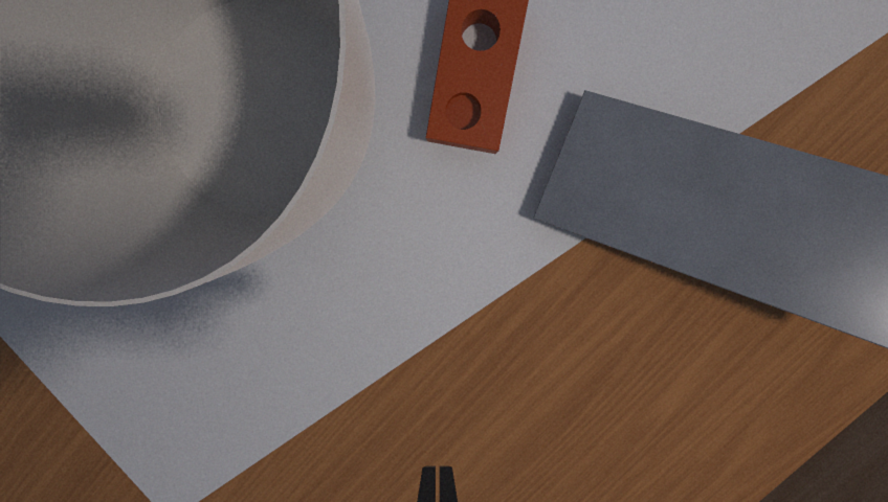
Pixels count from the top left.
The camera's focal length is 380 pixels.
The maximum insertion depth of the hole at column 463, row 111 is 6 millimetres.
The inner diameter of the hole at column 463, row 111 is 21 millimetres.
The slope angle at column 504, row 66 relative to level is 0 deg.
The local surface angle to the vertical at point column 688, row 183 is 76 deg.
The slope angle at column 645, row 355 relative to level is 0 deg.
